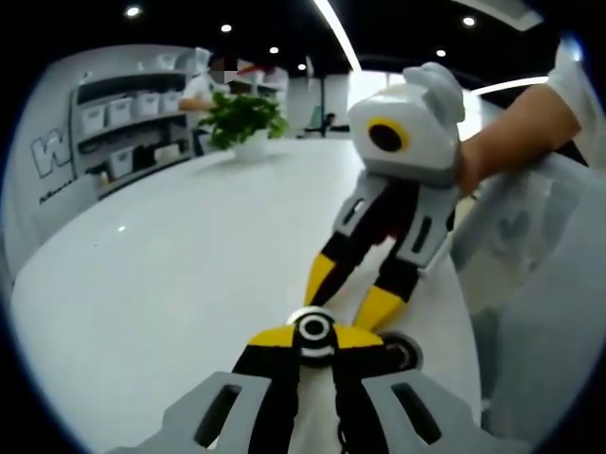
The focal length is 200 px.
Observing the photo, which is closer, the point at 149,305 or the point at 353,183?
the point at 149,305

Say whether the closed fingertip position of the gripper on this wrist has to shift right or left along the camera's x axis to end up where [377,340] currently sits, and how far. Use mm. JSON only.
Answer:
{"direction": "right", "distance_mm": 29}

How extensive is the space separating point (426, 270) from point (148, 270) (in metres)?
0.29

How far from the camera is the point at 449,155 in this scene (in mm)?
96

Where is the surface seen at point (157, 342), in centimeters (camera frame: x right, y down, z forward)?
(-13.0, 9.3, 11.6)

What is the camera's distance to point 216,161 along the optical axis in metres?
0.85

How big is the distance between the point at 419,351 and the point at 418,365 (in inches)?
0.45

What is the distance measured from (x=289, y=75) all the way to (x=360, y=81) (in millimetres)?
1785

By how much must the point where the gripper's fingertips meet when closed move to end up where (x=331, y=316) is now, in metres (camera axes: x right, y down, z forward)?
(0.012, -0.001, 0.016)

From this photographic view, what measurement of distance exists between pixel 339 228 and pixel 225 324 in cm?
12.4

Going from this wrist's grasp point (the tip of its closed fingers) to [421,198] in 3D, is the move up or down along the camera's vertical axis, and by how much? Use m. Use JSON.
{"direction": "up", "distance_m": 0.083}

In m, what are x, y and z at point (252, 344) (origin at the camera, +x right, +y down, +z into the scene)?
(-0.027, 0.052, 0.081)

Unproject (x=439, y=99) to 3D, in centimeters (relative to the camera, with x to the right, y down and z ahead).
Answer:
(8.0, -8.3, 8.5)

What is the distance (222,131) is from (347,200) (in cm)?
68.0

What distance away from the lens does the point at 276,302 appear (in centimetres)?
16.8

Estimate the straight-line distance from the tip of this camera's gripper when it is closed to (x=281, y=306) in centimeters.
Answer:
5.6

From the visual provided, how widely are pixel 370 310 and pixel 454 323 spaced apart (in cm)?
9.7

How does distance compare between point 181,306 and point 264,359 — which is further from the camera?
point 181,306

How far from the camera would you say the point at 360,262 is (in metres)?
0.17

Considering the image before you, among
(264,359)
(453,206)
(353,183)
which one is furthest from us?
(353,183)

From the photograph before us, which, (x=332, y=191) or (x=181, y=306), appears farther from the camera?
(x=332, y=191)

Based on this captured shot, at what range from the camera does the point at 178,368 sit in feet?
0.33

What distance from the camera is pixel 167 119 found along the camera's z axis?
5.486 ft

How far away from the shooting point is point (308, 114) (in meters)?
4.37

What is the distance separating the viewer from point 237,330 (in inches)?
5.54

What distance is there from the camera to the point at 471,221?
210 mm

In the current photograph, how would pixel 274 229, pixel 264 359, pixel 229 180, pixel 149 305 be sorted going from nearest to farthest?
pixel 264 359 → pixel 149 305 → pixel 274 229 → pixel 229 180
